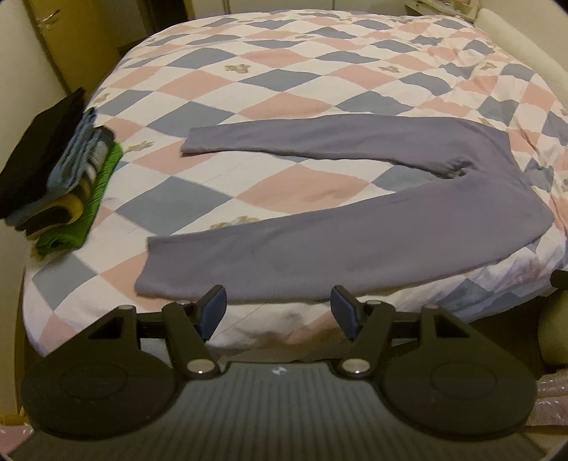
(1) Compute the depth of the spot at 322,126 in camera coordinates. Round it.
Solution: 0.54 metres
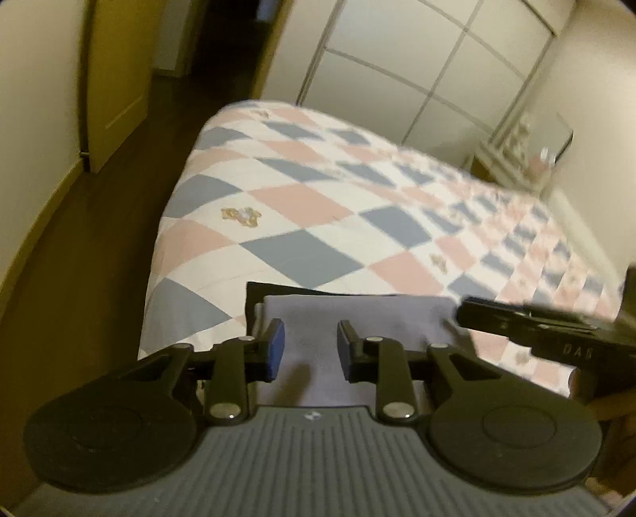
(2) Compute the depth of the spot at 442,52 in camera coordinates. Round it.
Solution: 1.61 metres
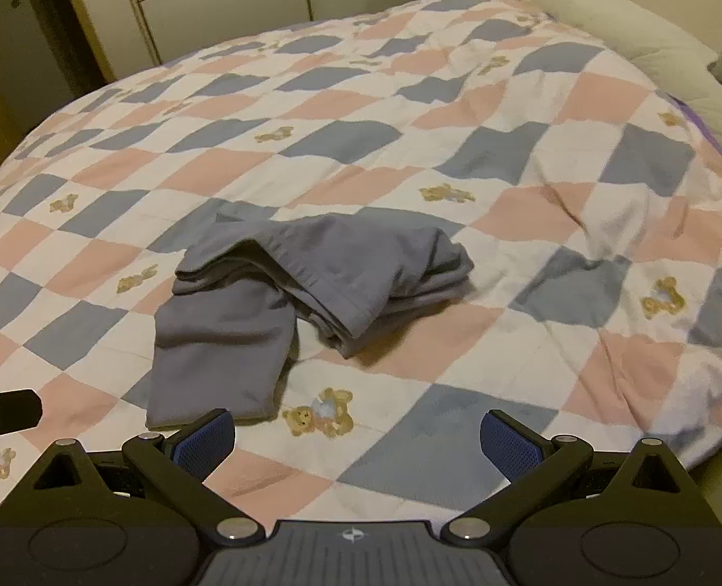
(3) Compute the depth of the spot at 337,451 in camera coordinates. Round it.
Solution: 0.35 metres
